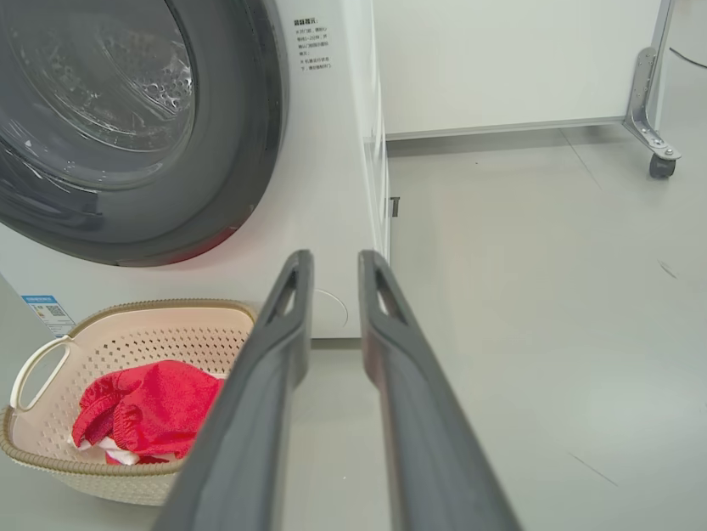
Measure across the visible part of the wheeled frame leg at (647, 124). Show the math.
Real size ≈ 23.3 cm
Opposite edges: (635, 70), (660, 178)
Size in the image = √((660 - 635)² + (178 - 70)²) = 111 px
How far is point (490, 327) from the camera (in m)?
0.614
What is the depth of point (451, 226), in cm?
82.5
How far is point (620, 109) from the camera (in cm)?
89.9
